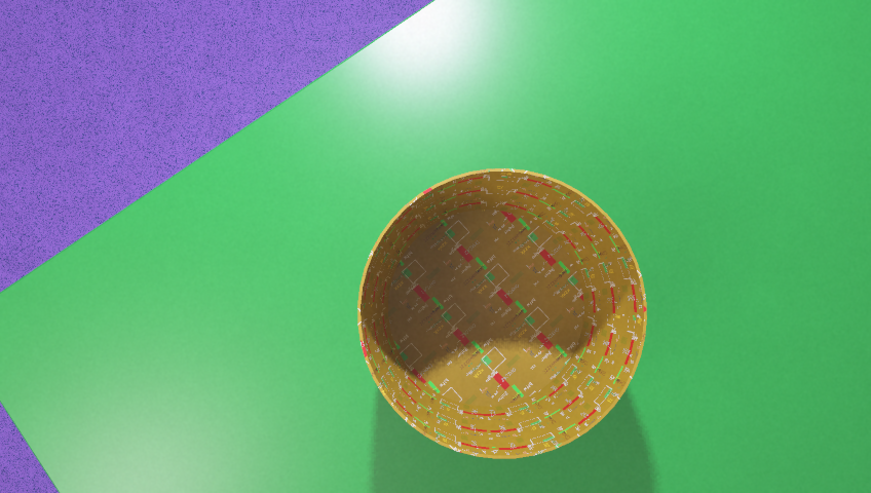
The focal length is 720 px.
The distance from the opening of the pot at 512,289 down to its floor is 15.5 centimeters.
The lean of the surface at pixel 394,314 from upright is 89°.
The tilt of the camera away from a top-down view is 4°.
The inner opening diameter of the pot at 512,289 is 19.3 centimeters.
